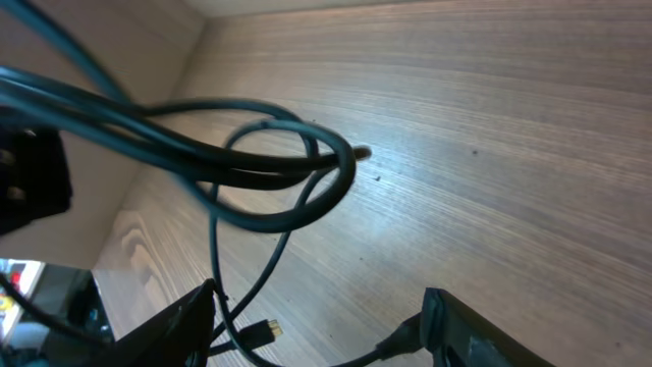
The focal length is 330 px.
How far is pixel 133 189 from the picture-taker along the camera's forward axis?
909 millimetres

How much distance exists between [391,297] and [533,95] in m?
0.247

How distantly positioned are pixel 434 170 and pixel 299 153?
0.720 feet

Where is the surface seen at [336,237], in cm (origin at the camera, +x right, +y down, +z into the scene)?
(1.8, 6.9, 42.0)

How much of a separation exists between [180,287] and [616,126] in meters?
0.660

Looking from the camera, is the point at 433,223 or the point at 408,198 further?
the point at 408,198

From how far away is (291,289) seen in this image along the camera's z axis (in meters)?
0.443

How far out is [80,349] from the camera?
7.156ft

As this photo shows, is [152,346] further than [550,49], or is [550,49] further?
[550,49]

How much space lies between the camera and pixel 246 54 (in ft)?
2.358

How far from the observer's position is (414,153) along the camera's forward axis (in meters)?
0.384

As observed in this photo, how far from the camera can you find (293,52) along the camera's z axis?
602 millimetres

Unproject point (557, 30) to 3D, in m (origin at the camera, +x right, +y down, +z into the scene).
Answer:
(0.231, -0.150, 0.321)

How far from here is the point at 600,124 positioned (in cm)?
27.8

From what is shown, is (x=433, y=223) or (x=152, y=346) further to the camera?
(x=433, y=223)

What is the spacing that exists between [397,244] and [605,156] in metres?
0.199

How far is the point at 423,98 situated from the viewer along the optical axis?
397 millimetres
